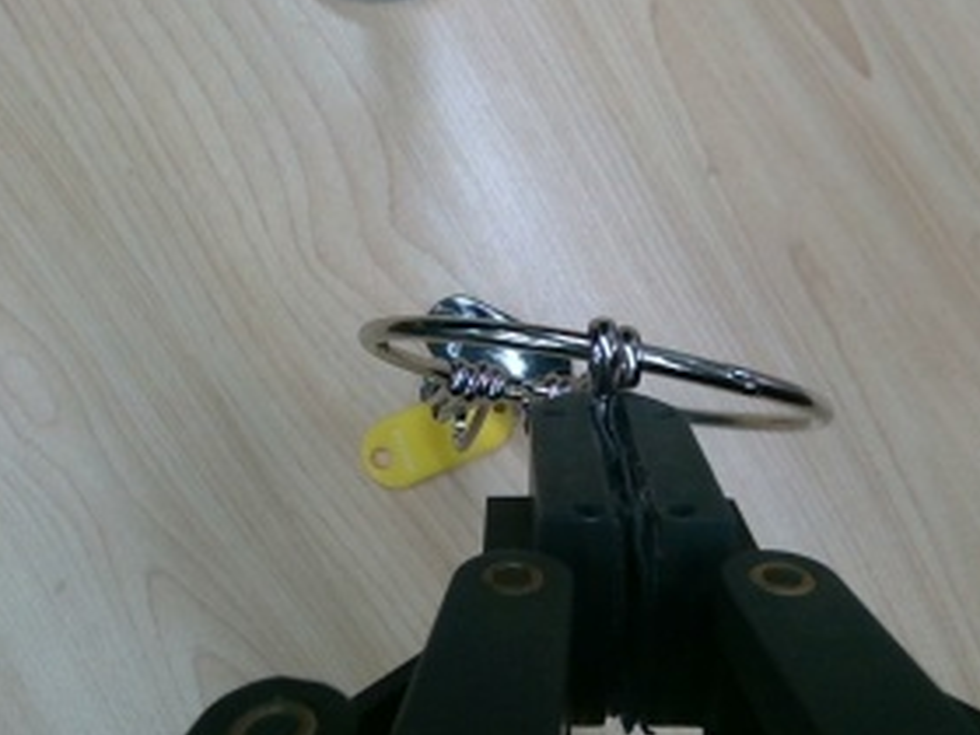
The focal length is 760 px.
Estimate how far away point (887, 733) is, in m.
0.05
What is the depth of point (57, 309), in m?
0.23
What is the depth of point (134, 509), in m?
0.22
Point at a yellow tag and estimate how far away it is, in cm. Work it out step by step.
Pixel: (407, 449)
Edge pixels: (426, 409), (449, 467)
Apparent size = √((449 - 426)² + (467 - 409)²) = 62 px
True size ≈ 1.9 cm
Distance = focal length · true size / apparent size = 760 · 1.9 / 62 = 23.3 cm
